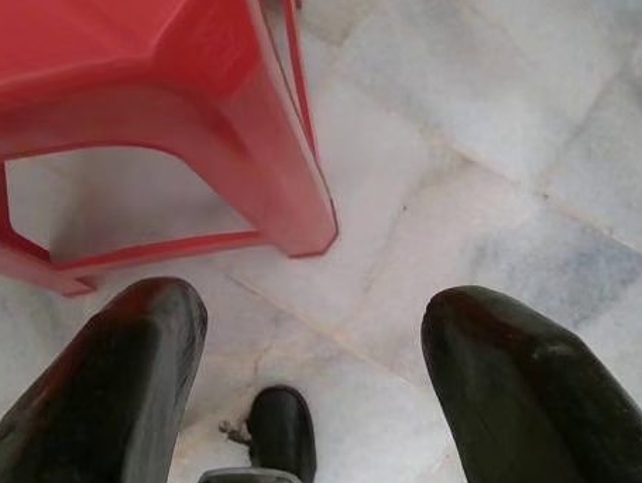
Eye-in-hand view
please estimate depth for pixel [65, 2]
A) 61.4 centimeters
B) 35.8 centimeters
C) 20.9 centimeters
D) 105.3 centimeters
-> C) 20.9 centimeters
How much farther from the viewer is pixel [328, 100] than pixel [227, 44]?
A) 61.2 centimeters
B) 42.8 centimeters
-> B) 42.8 centimeters
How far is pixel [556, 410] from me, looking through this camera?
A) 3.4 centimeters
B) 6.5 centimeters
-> B) 6.5 centimeters
